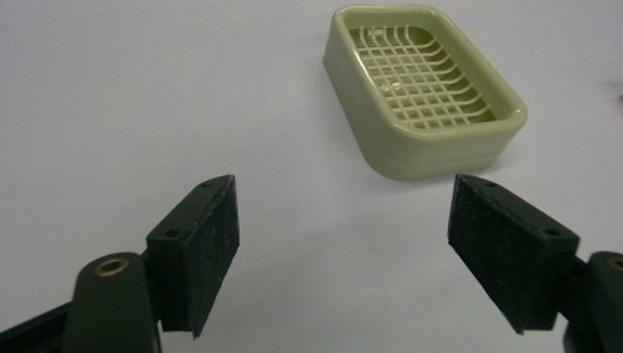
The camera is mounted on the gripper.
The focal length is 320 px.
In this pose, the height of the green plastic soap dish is 3.3 cm.
